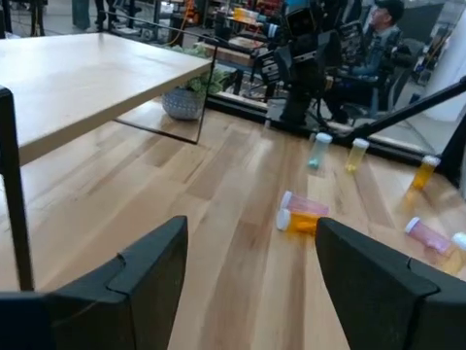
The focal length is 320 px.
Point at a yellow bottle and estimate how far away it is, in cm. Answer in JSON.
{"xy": [431, 161], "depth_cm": 58.7}
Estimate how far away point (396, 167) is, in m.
0.682
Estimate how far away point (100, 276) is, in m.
0.064
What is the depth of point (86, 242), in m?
0.318
